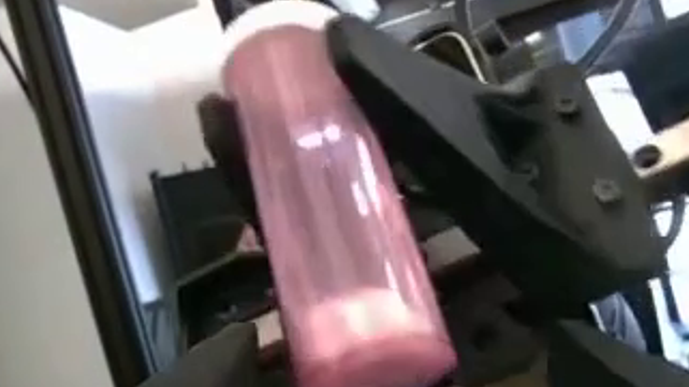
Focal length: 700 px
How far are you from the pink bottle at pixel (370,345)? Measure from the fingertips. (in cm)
Around 1.4 centimeters
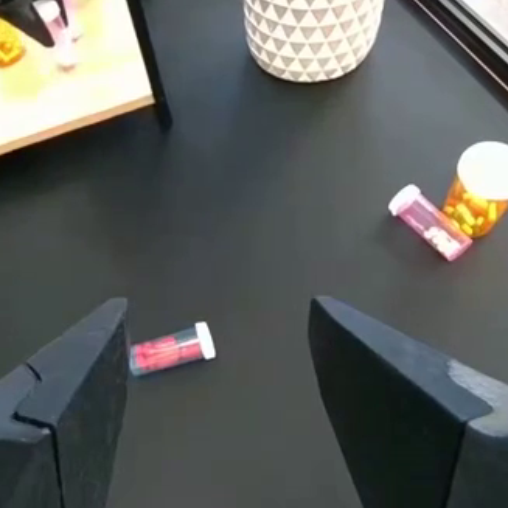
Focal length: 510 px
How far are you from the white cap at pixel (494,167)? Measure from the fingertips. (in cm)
Around 32.4 centimeters
